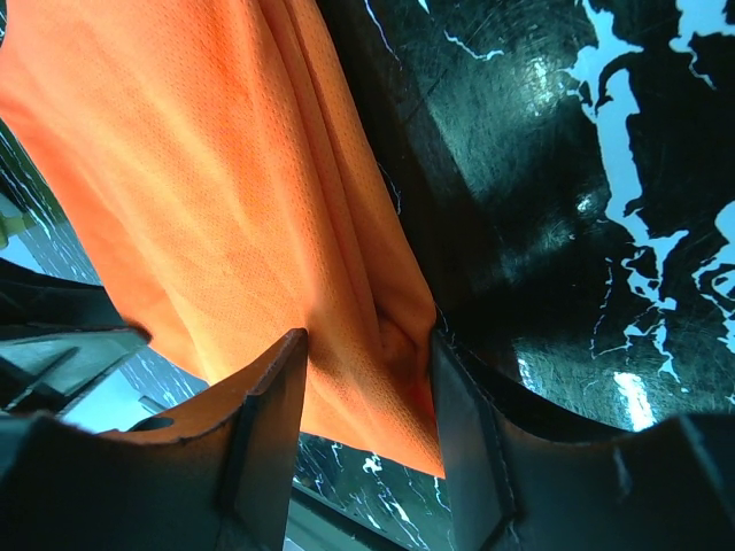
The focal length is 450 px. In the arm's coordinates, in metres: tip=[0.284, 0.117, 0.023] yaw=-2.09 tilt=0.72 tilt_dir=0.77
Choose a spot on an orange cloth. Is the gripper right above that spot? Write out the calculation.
Orange cloth: at (190, 129)
Where the gripper would land: (366, 338)
Offset right in the image: about -0.058 m
Offset up in the image: about 0.060 m
Image right, in the arm's axes = (cos(yaw), sin(yaw)) = (cos(-2.09), sin(-2.09)) = (-0.496, -0.868)
Image up, in the arm's axes = (-sin(yaw), cos(yaw)) = (0.868, -0.496)
Move = offset right * image right + offset up * image up = -0.058 * (-0.496, -0.868) + 0.060 * (0.868, -0.496) = (0.081, 0.021) m
Goal = tip + move = (0.284, 0.117) + (0.081, 0.021) = (0.365, 0.138) m
Distance to move = sqrt(0.081^2 + 0.021^2) = 0.084 m
Lined up (within 0.02 m)? 0.084 >= 0.02, so no
